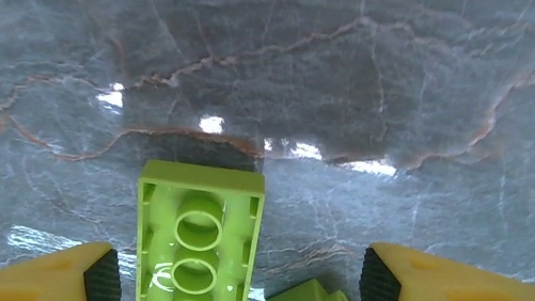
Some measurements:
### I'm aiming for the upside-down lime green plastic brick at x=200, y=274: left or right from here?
left

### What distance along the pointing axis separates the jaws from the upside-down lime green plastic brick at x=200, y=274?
1.7 cm

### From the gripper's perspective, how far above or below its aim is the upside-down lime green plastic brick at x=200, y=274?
2.3 cm down

